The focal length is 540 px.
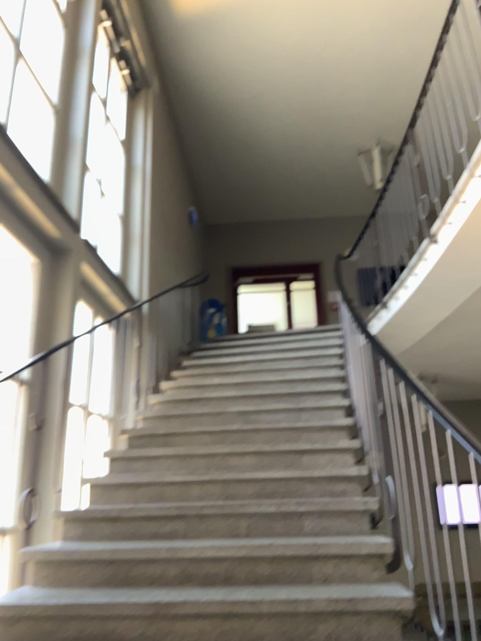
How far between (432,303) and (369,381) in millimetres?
2147

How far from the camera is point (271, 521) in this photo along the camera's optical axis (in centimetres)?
274

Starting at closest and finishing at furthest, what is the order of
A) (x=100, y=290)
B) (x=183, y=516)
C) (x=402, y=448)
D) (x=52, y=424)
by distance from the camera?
1. (x=402, y=448)
2. (x=183, y=516)
3. (x=52, y=424)
4. (x=100, y=290)

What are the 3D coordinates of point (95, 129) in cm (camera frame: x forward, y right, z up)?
(445, -120, 157)

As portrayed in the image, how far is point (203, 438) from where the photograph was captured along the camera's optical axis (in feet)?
11.7

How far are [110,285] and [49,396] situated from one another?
134 cm

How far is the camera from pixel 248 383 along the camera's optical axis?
4636 mm

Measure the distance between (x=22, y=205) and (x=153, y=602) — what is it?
2.31 metres

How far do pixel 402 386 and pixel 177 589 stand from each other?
1251mm

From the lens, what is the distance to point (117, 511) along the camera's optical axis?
9.51 ft

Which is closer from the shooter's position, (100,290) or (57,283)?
(57,283)

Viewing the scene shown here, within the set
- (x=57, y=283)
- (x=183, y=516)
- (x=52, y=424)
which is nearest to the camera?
(x=183, y=516)

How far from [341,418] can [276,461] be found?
0.75m

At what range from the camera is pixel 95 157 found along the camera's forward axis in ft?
14.6

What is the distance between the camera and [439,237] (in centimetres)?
375

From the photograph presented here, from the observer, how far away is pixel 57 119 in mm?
4008

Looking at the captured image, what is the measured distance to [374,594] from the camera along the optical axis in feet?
6.58

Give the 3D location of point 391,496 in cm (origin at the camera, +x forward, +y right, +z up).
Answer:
(220, 61, -71)

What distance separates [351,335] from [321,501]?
0.88 meters

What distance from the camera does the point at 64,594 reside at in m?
2.22

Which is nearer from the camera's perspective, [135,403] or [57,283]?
[57,283]

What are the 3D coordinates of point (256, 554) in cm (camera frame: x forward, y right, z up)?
(230, 7, -99)

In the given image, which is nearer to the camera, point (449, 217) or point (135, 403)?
point (449, 217)
